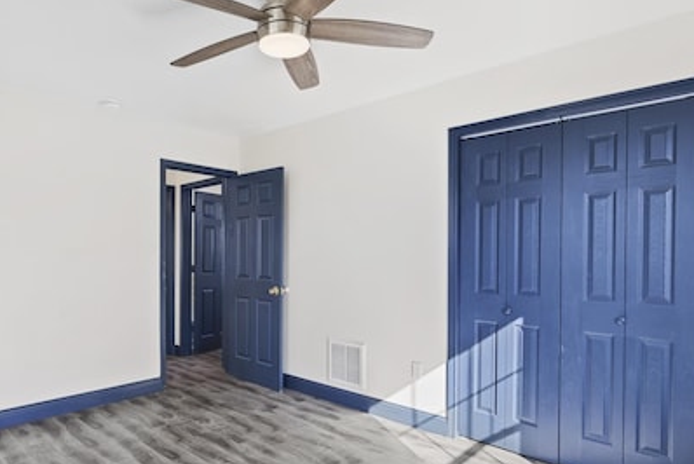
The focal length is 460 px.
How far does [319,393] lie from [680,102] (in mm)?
3150

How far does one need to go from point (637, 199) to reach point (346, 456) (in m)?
2.24

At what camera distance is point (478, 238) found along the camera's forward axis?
11.0 ft

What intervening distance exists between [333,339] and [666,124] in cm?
263

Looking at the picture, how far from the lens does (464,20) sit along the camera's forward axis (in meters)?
2.62

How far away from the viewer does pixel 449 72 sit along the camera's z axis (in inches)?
132

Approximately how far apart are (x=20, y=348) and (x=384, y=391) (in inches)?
112

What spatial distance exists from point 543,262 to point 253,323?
2666mm

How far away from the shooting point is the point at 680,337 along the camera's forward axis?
268 centimetres

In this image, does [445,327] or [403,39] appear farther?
[445,327]

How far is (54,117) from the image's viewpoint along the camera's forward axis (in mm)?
3465

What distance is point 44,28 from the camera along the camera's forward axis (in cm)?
237

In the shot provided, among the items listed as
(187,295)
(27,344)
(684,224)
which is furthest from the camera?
(187,295)

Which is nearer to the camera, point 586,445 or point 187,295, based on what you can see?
point 586,445

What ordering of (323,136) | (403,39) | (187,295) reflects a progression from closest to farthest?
1. (403,39)
2. (323,136)
3. (187,295)

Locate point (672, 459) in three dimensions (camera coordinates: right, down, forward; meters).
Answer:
(1.66, 1.20, 2.66)

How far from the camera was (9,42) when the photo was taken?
2484 mm

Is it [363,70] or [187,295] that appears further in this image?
[187,295]

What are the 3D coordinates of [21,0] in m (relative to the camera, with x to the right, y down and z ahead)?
(-1.58, -1.12, 2.09)

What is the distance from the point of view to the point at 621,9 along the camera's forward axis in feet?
8.67

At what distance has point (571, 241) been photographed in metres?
3.00

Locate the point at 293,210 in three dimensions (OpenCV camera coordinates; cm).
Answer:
(-54, -20, 439)

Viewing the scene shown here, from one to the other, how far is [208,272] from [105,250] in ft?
6.92
